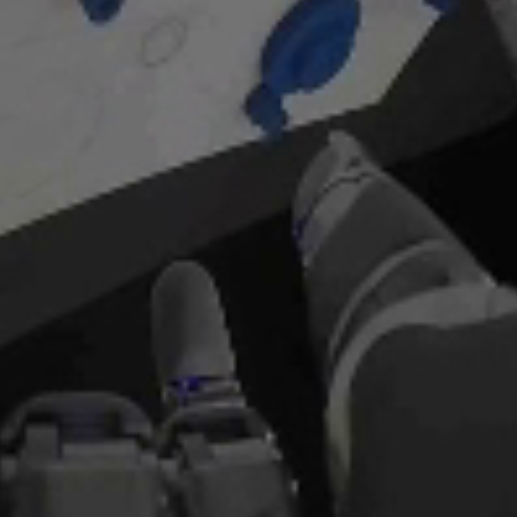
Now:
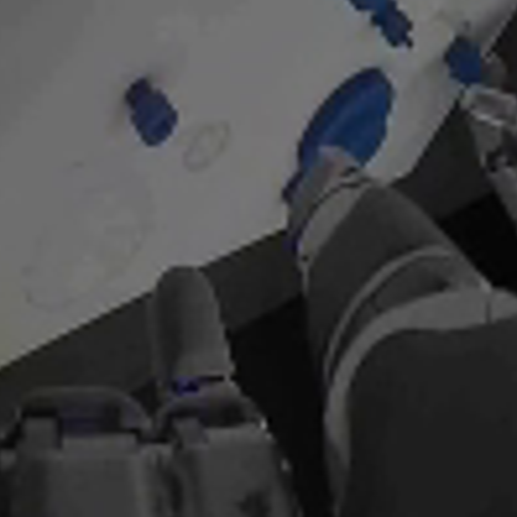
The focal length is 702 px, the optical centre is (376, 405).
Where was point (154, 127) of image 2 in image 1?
[100, 4]
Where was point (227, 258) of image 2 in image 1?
[187, 169]
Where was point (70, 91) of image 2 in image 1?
out of view
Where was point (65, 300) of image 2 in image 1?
[13, 194]
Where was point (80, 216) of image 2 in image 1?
[29, 104]
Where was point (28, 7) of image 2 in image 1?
out of view
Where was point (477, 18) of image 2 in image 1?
out of view
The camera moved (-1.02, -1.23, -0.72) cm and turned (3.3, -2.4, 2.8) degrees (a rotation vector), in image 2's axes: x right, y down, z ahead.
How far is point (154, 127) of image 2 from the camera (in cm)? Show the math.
Same point in image 1: (100, 4)
Lens distortion: too large to triangulate
Estimated depth ≈ 20.4 cm
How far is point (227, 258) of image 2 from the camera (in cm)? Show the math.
Same point in image 1: (187, 169)
Lens distortion: too large to triangulate
Estimated depth ≈ 39.0 cm
